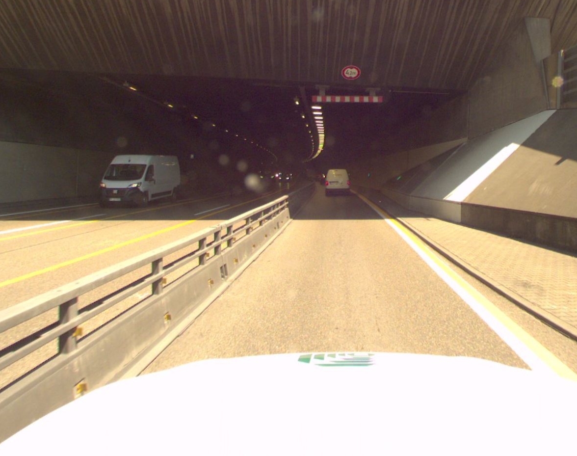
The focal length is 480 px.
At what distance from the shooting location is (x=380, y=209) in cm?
1946

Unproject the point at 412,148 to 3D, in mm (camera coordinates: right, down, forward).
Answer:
(7863, -4896, 28976)

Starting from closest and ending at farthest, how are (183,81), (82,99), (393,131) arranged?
(183,81) → (82,99) → (393,131)

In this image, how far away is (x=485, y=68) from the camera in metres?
17.5

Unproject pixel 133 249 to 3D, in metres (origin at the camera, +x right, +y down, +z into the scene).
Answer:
(-3.22, 0.39, 10.51)

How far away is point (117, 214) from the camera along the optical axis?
63.8ft

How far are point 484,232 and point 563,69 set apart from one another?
20.4 feet

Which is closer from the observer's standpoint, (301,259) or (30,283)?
(30,283)

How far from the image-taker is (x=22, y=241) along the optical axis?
12010mm

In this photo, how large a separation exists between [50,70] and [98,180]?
15005 mm

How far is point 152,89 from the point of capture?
2238 cm

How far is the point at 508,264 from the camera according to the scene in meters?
7.69

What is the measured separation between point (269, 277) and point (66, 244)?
626cm

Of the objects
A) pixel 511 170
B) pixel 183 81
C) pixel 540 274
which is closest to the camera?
pixel 540 274

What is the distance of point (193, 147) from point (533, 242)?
165 ft

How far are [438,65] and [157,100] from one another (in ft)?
49.3

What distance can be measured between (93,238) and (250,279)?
6.55 m

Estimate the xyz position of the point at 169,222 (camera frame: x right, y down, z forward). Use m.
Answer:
(-3.83, -0.25, 16.16)

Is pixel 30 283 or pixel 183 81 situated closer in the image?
pixel 30 283

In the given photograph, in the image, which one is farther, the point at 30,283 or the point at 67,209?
the point at 67,209

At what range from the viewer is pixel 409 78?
18.2 metres

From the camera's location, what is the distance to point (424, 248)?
981 centimetres

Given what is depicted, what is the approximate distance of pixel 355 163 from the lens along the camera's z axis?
6158 centimetres
